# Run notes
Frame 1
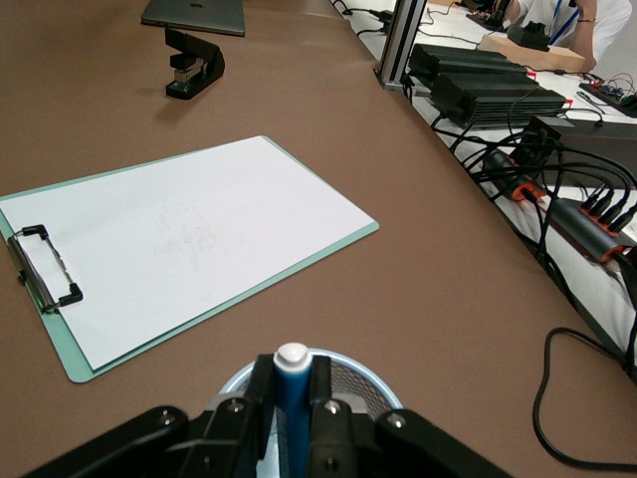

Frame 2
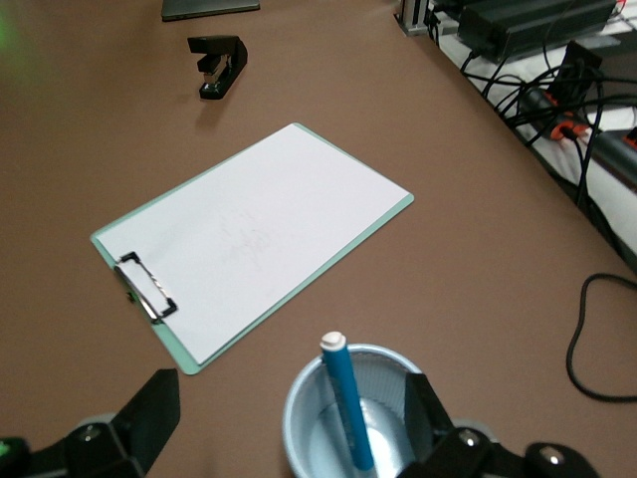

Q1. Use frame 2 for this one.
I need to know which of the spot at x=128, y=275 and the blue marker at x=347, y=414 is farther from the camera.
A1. The spot at x=128, y=275, it's more distant.

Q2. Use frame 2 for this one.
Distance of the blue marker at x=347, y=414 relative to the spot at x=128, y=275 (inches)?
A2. Around 10.9 inches, point to point.

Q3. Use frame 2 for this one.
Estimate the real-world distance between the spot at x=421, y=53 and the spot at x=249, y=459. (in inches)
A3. That's roughly 26.8 inches.

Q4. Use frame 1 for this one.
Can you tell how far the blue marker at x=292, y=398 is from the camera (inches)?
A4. The camera is 5.7 inches from the blue marker at x=292, y=398.

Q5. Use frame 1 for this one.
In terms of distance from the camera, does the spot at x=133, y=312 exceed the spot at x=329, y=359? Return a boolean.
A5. true

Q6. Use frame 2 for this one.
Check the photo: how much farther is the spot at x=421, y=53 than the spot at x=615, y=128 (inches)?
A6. It's 6.0 inches farther away.

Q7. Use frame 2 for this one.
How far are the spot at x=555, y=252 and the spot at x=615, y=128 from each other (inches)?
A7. Around 10.8 inches, point to point.

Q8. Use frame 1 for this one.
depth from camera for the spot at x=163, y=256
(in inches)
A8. Roughly 13.3 inches from the viewpoint.

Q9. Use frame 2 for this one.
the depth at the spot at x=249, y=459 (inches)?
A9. 11.4 inches, roughly.

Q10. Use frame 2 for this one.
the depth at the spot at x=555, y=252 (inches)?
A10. About 15.7 inches.

